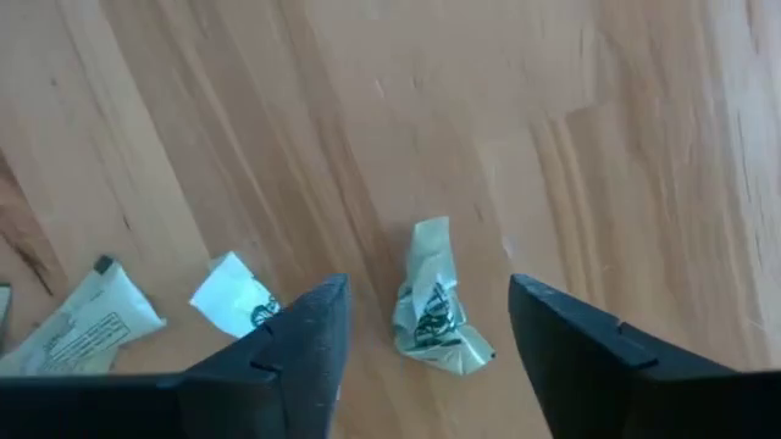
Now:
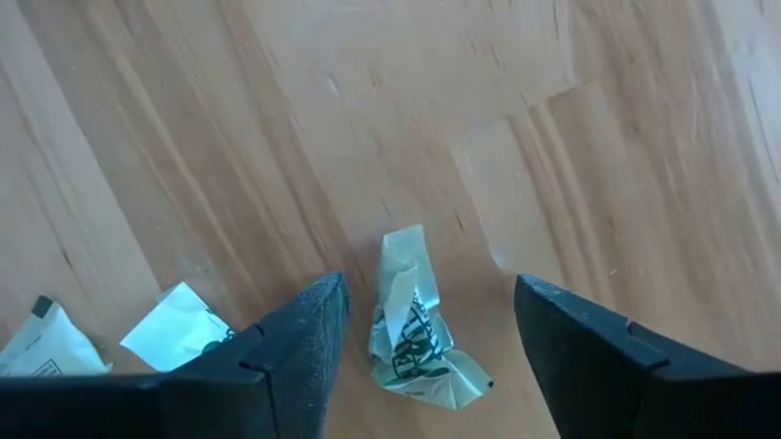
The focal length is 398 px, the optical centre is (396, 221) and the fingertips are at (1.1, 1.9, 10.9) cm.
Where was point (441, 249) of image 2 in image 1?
[462, 237]
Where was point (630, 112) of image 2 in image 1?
[635, 133]
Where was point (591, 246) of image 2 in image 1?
[589, 246]
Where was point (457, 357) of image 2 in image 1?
[467, 332]
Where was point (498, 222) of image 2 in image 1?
[512, 217]
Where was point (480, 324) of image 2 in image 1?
[488, 304]
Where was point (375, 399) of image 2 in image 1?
[395, 363]
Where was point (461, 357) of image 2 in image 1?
[471, 332]
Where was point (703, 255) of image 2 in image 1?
[681, 258]
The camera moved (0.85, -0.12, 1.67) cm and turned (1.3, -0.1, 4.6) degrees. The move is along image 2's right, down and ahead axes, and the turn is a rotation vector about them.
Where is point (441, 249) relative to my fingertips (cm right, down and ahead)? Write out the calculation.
Match in image 1: (462, 237)
Lens distortion: small
Without the rotation = (462, 237) rotated by (-1.3, 0.1, -4.6) degrees = (464, 241)
Parallax in x = 464 - 441 = 23 px
Pixels from centre = 464 - 396 = 68 px
Depth = (focal length · move right - pixels from centre · move ahead) / parallax = (398 · 0.85 - 68 · 1.67) / 23 = (338.3 - 113.56) / 23 = 224.74 / 23 = 9.8 cm
Right of the camera = (x - centre x) · depth / focal length = (441 - 396) · 9.8 / 398 = 1.1 cm
Down from the camera = (y - centre y) · depth / focal length = (249 - 221) · 9.8 / 398 = 0.7 cm
From the fingertips = (right, down, depth) - fingertips = (1.1, 0.7, 9.8) - (1.1, 1.9, 10.9) = (0.0, -1.2, -1.1) cm
Between the fingers? maybe
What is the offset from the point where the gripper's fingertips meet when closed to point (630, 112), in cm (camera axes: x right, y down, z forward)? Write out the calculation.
Match in image 1: (635, 133)
Lens distortion: small
Without the rotation = (635, 133) rotated by (-1.3, 0.1, -4.6) degrees = (627, 124)
Parallax in y = 124 - 112 = 12 px
Pixels from centre = 124 - 221 = -97 px
Depth = (focal length · move down - pixels from centre · move ahead) / parallax = (398 · (-0.12) - (-97) · 1.67) / 12 = (-47.76 - (-161.99)) / 12 = 114.23 / 12 = 9.5 cm
Right of the camera = (x - centre x) · depth / focal length = (630 - 396) · 9.5 / 398 = 5.6 cm
Down from the camera = (y - centre y) · depth / focal length = (112 - 221) · 9.5 / 398 = -2.6 cm
From the fingertips = (right, down, depth) - fingertips = (5.6, -2.6, 9.5) - (1.1, 1.9, 10.9) = (4.5, -4.5, -1.4) cm
Between the fingers? no
